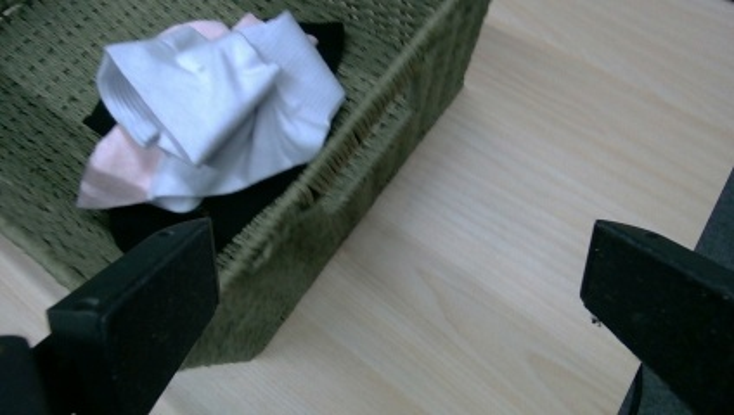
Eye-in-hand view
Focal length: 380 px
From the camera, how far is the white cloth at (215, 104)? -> 22.6 centimetres
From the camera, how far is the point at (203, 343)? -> 15.6 centimetres
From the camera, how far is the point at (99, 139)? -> 29.6 centimetres
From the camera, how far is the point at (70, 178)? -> 28.6 centimetres
